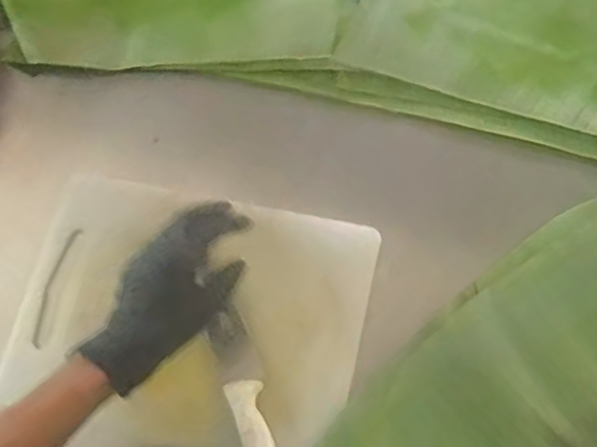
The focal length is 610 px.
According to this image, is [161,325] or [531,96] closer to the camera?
[161,325]

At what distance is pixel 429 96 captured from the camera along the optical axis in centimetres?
64.6

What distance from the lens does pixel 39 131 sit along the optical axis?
2.395 ft

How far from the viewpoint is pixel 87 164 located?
71.2 centimetres

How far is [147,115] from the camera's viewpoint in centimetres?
71.0

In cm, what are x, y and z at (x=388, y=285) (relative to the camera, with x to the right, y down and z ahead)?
(10.0, 6.8, 66.1)

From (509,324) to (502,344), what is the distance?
0.02m

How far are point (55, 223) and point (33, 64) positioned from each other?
0.18 metres

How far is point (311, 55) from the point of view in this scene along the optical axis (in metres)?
0.67

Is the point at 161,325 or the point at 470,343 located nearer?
the point at 161,325

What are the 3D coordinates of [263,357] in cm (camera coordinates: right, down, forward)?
(-3.0, 13.3, 63.8)

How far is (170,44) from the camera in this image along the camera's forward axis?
2.337ft

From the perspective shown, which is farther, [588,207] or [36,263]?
[36,263]

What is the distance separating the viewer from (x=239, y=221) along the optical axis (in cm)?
58.9

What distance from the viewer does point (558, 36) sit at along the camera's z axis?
2.041ft

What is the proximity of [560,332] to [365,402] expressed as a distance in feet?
0.68

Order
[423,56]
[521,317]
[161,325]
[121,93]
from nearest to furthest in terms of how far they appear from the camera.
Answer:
[161,325] < [521,317] < [423,56] < [121,93]

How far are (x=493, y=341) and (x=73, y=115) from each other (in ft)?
1.69

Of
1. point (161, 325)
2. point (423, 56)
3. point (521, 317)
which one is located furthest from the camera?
point (423, 56)

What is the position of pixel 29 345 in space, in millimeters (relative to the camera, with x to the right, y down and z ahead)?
(-259, 119, 691)

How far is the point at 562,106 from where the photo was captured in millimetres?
609

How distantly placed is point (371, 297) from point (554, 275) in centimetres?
19.6

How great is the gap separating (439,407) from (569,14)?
0.45 metres
